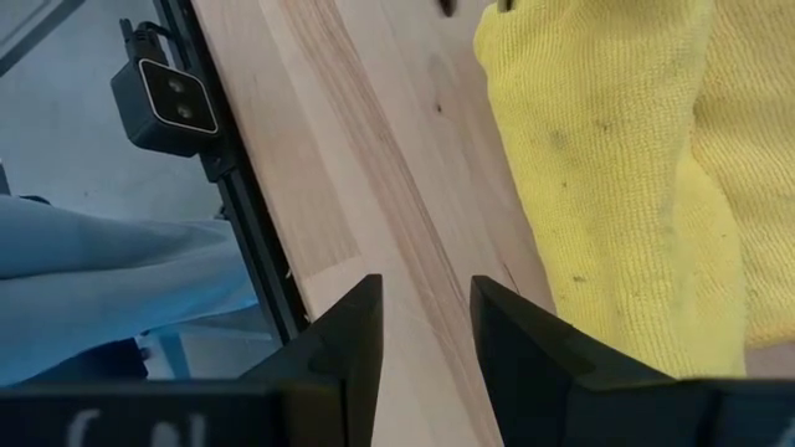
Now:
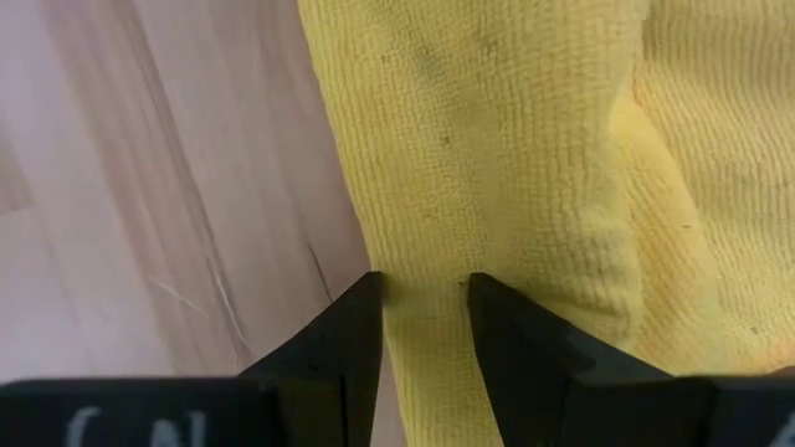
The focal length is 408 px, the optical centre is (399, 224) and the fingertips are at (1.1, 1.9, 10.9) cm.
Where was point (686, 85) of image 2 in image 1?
[734, 140]
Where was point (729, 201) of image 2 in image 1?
[777, 211]
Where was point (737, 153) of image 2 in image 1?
[778, 180]
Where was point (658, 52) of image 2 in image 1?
[710, 123]
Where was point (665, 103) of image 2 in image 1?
[719, 152]
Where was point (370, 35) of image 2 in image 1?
[524, 128]
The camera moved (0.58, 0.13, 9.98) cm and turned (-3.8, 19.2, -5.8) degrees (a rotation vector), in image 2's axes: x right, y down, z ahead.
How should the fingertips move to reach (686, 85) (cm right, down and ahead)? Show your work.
Same point in image 1: (734, 140)
Lens distortion: small
Corrected for the turn = (734, 140) rotated by (3.8, -19.2, 5.8) degrees = (558, 152)
Parallax in x = 558 - 686 = -128 px
Pixels from centre = 558 - 399 = 159 px
Depth = (focal length * move right - pixels from centre * move ahead) / parallax = (408 * 0.58 - 159 * 9.98) / (-128) = (236.64 - 1586.82) / (-128) = -1350.18 / (-128) = 10.5 cm
Right of the camera = (x - centre x) * depth / focal length = (686 - 399) * 10.5 / 408 = 7.4 cm
Down from the camera = (y - centre y) * depth / focal length = (85 - 224) * 10.5 / 408 = -3.6 cm
From the fingertips = (right, down, depth) - fingertips = (7.4, -3.6, 10.5) - (1.1, 1.9, 10.9) = (6.3, -5.5, -0.4) cm
Between the fingers? no
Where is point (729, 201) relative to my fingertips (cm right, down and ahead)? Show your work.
Same point in image 1: (777, 211)
Lens distortion: small
Corrected for the turn = (777, 211) rotated by (3.8, -19.2, 5.8) degrees = (579, 214)
Parallax in x = 579 - 729 = -150 px
Pixels from centre = 579 - 399 = 180 px
Depth = (focal length * move right - pixels from centre * move ahead) / parallax = (408 * 0.58 - 180 * 9.98) / (-150) = (236.64 - 1796.4) / (-150) = -1559.76 / (-150) = 10.4 cm
Right of the camera ≈ 8.6 cm
Down from the camera ≈ -0.6 cm
From the fingertips = (right, down, depth) - fingertips = (8.6, -0.6, 10.4) - (1.1, 1.9, 10.9) = (7.5, -2.5, -0.5) cm
Between the fingers? no
